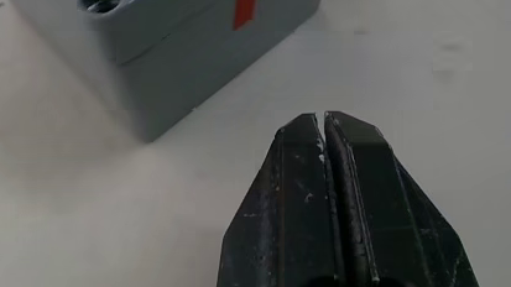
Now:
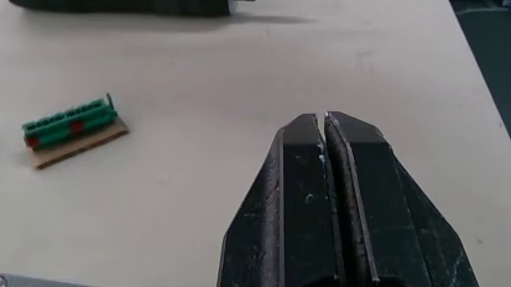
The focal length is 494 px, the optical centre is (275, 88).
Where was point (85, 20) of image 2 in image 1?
out of view
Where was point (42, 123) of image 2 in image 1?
out of view
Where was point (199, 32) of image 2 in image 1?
out of view
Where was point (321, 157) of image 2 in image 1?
on the gripper
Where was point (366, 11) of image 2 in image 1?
out of view
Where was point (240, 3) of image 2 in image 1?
out of view
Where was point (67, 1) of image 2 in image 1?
out of view
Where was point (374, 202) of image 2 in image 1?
on the gripper
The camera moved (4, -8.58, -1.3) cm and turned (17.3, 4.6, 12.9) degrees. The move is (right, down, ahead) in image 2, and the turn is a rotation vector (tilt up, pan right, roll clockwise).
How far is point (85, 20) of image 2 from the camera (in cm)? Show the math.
In image 1: out of view, so can't triangulate
Depth ≈ 36.2 cm
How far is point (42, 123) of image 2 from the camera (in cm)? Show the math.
In image 1: out of view, so can't triangulate
Depth ≈ 26.6 cm
